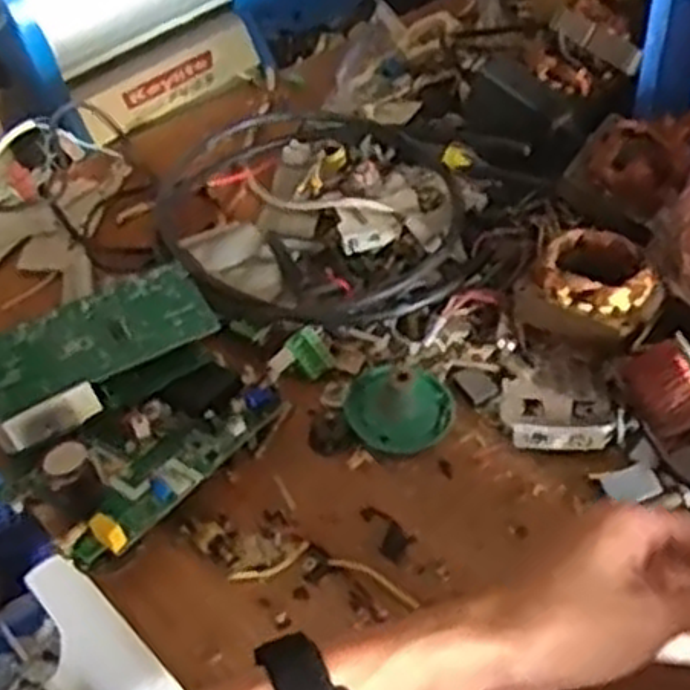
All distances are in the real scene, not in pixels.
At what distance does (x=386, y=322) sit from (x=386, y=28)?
415 millimetres

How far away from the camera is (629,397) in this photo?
2.050 ft

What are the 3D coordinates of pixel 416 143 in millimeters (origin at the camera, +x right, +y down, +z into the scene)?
(60, -168, 843)

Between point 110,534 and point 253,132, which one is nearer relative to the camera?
point 110,534

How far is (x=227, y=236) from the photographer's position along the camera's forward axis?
762 millimetres

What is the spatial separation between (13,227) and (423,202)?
32.3 centimetres

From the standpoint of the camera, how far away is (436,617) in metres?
0.414

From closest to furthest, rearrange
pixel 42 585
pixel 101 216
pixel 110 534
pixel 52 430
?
pixel 110 534 < pixel 52 430 < pixel 101 216 < pixel 42 585

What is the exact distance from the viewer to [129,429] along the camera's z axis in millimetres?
623

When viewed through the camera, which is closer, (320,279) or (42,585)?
(320,279)

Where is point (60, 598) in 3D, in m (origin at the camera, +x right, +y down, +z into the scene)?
(-0.248, 0.221, 0.902)

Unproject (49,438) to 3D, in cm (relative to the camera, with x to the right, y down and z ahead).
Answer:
(-18.0, 5.7, 62.7)

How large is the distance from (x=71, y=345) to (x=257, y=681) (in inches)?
12.40

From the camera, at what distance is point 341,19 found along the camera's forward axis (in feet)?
4.257

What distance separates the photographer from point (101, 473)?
23.96 inches

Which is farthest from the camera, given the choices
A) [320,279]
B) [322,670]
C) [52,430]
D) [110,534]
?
[320,279]

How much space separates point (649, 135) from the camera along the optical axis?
0.746 meters

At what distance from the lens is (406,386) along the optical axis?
632 millimetres

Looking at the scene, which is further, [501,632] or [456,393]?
[456,393]

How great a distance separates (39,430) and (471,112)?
435 mm

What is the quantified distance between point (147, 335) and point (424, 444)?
0.616ft

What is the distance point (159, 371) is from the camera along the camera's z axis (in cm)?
64.3

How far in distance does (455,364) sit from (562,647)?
291mm
